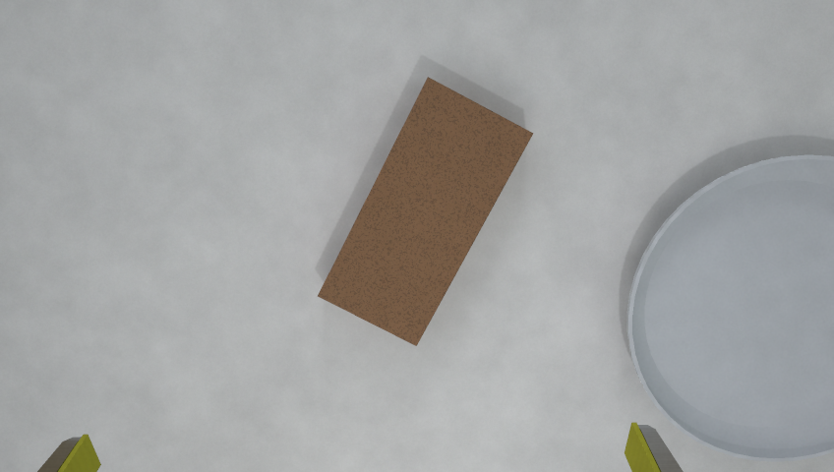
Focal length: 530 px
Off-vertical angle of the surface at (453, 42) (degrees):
90 degrees
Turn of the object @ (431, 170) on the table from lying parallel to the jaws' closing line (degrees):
61 degrees
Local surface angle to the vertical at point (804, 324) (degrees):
90 degrees
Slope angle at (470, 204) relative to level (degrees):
0 degrees
